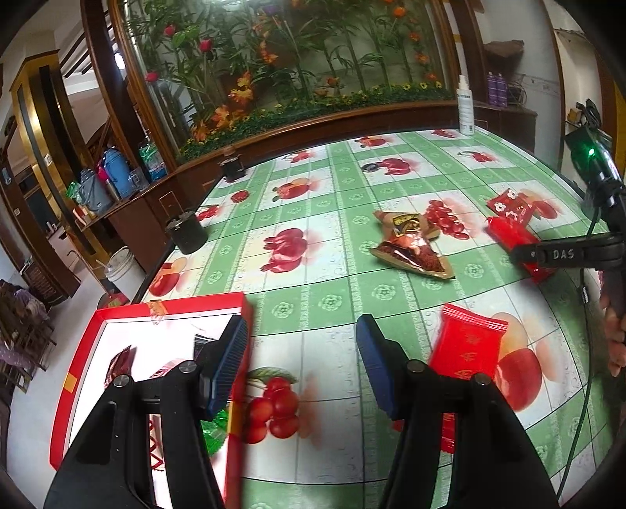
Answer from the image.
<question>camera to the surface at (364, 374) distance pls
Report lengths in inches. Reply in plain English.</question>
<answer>The distance from the camera to the surface at (364, 374) is 6.6 inches.</answer>
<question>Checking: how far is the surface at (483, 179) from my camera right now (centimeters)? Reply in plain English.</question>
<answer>The depth of the surface at (483, 179) is 31.6 centimeters.</answer>
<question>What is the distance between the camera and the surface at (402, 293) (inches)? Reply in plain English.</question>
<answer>Seen from the camera, the surface at (402, 293) lies at a depth of 8.4 inches.</answer>
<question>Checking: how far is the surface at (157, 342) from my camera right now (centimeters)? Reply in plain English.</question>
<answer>The camera sees the surface at (157, 342) at a depth of 23.5 centimeters.</answer>
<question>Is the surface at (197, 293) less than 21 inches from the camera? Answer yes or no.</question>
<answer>yes</answer>
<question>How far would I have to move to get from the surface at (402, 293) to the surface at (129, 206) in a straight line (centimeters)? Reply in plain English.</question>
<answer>A straight line from the surface at (402, 293) to the surface at (129, 206) would be 160.9 centimeters long.</answer>
